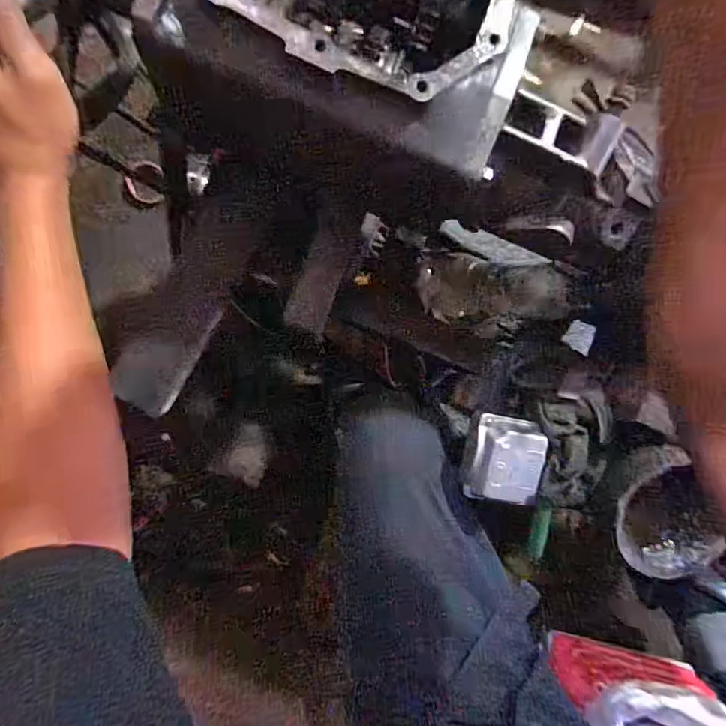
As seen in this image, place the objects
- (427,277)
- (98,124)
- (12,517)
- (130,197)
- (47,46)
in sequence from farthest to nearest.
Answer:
(427,277), (130,197), (98,124), (47,46), (12,517)

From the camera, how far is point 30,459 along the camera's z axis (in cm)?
28.9

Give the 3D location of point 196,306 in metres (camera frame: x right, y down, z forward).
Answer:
(-0.169, -0.057, 0.494)

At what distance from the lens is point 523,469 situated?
474 mm

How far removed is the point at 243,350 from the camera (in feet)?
1.717

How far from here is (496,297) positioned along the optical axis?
512 mm

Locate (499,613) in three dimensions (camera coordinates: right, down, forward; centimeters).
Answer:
(14.2, 26.2, 51.0)

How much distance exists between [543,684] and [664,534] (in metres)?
0.194

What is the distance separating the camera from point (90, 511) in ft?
1.009

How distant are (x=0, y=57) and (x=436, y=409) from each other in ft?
1.486

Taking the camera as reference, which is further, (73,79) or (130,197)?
(130,197)

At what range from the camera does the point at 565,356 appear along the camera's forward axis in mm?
500

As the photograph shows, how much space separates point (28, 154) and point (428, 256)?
1.168 ft

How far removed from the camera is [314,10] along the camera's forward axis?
0.354m

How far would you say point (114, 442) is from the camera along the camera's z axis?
13.19 inches

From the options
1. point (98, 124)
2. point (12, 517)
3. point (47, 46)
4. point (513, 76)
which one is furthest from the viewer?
point (98, 124)

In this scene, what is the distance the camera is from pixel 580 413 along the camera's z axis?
47.8 centimetres

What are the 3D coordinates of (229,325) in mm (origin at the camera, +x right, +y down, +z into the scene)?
(-140, -39, 511)

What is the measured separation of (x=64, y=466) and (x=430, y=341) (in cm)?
36.4

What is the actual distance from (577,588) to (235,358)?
0.439 metres

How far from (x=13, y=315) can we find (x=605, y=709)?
3.378 ft

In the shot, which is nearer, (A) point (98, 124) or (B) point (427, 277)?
(A) point (98, 124)

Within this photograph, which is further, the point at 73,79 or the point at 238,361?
the point at 238,361
